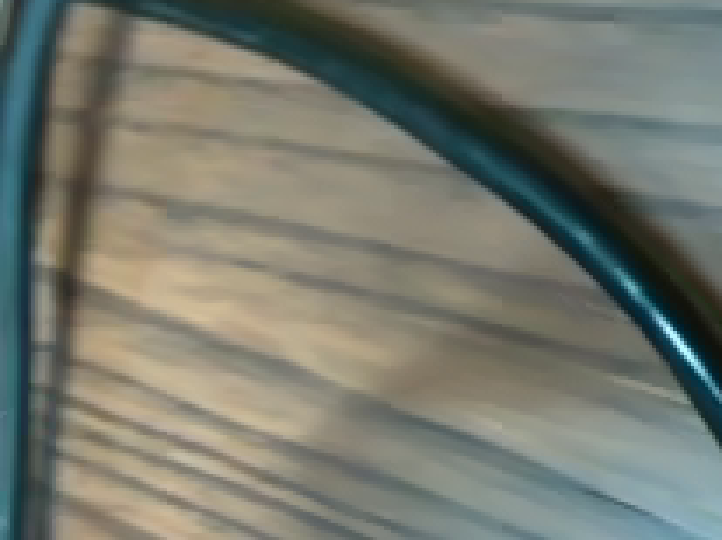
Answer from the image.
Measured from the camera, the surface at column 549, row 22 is 9.7 cm away.
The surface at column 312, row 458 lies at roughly 12.6 cm from the camera.
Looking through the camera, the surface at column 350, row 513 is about 12.5 cm away.
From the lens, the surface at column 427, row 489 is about 11.8 cm away.
